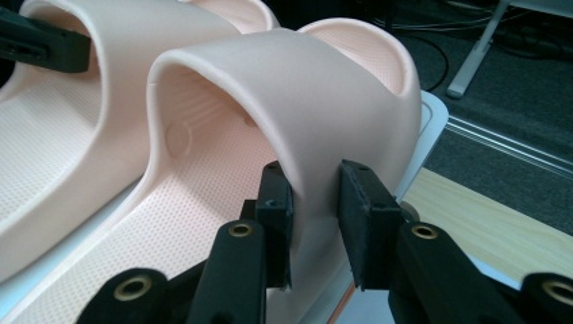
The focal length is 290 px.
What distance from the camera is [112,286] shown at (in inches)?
2.20

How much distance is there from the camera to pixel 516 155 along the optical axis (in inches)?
44.94

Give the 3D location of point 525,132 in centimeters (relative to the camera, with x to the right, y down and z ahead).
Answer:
(98.2, -11.9, 119.8)

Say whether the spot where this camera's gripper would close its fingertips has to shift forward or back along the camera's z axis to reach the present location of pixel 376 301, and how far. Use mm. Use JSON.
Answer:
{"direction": "forward", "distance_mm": 170}

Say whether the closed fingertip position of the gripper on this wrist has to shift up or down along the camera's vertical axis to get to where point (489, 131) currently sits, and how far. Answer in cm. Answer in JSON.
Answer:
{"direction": "up", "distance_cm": 13.3}

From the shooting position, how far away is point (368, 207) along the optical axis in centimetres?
7.2

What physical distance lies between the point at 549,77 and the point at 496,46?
290 millimetres

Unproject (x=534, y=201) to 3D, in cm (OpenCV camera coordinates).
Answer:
(88.3, 14.2, 103.6)

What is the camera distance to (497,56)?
147.2cm

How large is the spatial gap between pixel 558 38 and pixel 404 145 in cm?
199.4

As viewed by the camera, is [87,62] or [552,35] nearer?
[87,62]

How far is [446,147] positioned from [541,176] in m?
0.334

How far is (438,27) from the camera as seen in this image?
1631 mm

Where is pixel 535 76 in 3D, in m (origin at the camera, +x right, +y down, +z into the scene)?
(1.172, -0.403, 1.369)

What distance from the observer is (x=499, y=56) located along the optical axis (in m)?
1.470

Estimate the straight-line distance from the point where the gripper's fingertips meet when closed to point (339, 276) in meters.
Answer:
0.041

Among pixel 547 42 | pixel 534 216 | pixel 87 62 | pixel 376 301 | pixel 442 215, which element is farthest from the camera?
pixel 547 42

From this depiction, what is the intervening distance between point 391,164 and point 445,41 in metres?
1.780

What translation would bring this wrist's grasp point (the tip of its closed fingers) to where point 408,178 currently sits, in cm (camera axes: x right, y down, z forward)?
(5.8, 0.3, 4.7)

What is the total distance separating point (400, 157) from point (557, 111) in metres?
1.574

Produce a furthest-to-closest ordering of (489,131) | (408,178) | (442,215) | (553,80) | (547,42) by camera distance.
(547,42) > (553,80) > (489,131) > (442,215) > (408,178)

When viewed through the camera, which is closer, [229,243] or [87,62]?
[229,243]

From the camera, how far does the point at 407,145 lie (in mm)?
146

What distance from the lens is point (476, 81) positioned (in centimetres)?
138.4

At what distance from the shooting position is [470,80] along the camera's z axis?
4.434 ft

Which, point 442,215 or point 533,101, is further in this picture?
point 533,101

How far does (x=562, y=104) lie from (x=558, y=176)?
398mm
